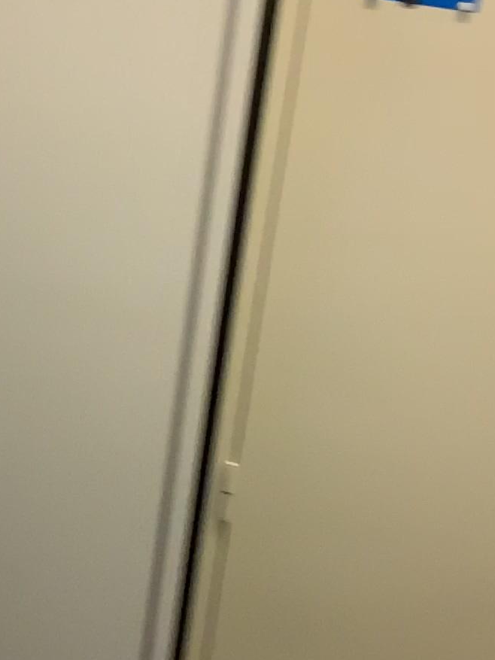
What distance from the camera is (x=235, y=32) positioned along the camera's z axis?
5.04ft

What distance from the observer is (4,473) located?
1.70 meters

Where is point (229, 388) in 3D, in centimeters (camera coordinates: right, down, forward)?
(-3, 8, 169)

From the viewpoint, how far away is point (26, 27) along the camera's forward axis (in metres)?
1.54

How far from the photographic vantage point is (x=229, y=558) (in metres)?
1.75

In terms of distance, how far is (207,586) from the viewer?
1753 millimetres

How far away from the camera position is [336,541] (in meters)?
1.74

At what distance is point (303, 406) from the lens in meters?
1.70

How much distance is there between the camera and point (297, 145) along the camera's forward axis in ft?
5.25

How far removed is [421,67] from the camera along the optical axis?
1577 millimetres
